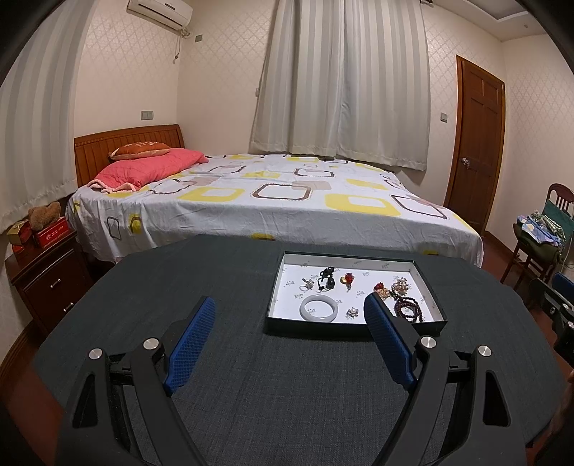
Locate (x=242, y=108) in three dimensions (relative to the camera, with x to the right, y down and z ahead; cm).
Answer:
(-45.4, -125.5, 180.2)

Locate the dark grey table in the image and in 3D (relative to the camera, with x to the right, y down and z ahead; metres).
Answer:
(287, 386), at (-0.004, 0.202, 0.254)

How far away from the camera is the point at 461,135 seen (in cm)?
154.0

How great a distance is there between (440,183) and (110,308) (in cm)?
257.7

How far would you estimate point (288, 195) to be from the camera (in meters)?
0.82

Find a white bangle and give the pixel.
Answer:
[319, 308]

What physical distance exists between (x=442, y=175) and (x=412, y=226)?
178.7 centimetres

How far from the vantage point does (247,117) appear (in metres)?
1.84

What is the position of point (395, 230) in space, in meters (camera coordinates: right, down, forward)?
(0.335, -0.031, 0.641)

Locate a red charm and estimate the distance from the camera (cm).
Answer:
(347, 277), 46.5 cm

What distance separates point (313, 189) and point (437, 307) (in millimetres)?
671

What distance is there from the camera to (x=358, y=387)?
249 millimetres

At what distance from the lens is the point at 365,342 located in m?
0.32

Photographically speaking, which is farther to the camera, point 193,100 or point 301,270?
point 193,100

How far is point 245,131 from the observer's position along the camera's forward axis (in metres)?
1.90

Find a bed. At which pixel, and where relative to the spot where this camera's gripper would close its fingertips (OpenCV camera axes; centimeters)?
(272,200), offset (-6.0, -17.1, 62.3)

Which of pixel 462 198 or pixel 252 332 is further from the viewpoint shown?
pixel 462 198

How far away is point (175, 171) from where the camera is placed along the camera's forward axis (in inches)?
49.19

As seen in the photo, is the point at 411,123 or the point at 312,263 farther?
the point at 411,123

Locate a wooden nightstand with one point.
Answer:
(50,280)

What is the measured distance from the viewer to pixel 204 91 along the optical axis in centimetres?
172.9

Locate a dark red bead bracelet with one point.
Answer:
(409, 309)

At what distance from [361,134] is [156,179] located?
164.8cm
